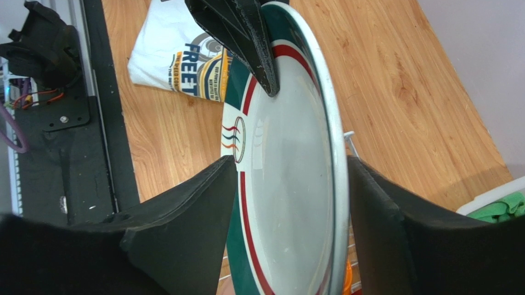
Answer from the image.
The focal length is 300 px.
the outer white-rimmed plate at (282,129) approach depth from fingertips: 1.5 in
